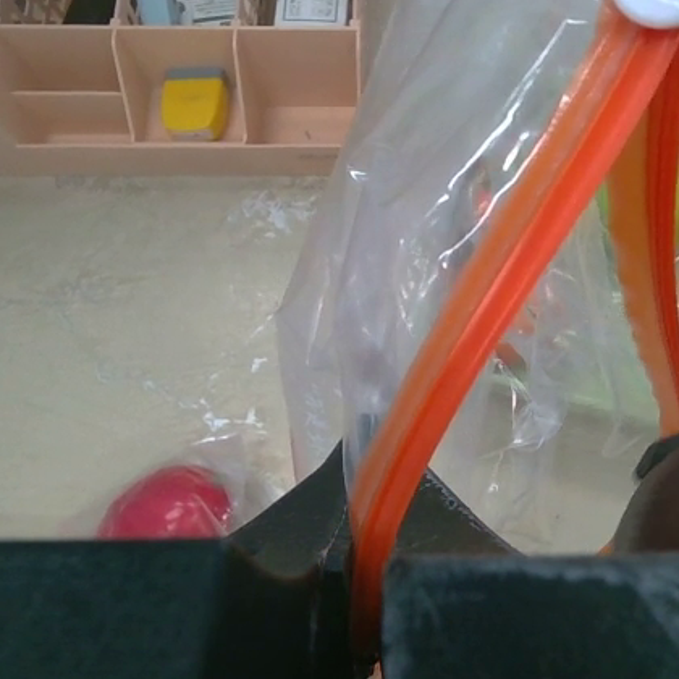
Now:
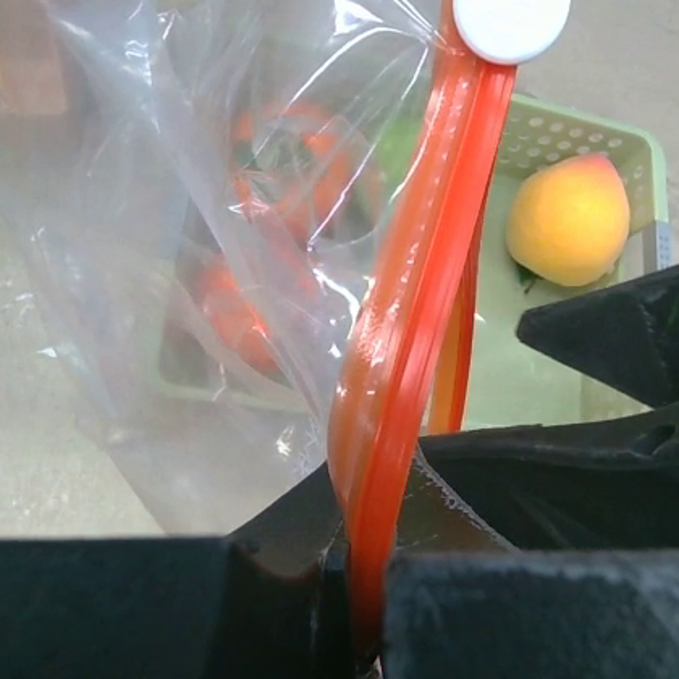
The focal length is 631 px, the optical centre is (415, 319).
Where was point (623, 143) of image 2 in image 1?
out of view
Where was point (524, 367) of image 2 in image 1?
out of view
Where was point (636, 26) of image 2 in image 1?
out of view
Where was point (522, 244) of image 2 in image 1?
out of view
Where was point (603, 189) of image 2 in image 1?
out of view
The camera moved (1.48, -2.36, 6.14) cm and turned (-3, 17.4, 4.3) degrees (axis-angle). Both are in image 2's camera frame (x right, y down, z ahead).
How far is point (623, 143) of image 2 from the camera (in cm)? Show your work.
Match in image 1: out of view, so can't triangulate
Estimated depth: about 41.7 cm
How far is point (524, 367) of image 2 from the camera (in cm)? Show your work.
Match in image 1: out of view, so can't triangulate
Estimated depth: about 43.5 cm
